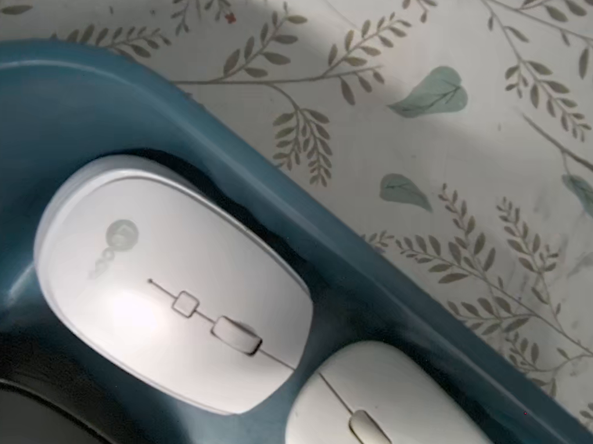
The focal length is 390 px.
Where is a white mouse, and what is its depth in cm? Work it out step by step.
Position in the image: (160, 278)
Opposite edges: (53, 197), (286, 379)
Span in the image = sqrt((286 - 53)^2 + (379 - 197)^2) = 296 px
Actual span ≈ 8.5 cm
Distance = focal length * actual span / span in the image = 390 * 8.5 / 296 = 11.2 cm
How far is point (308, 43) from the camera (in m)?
0.16
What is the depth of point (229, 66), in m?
0.16
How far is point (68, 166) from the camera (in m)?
0.11
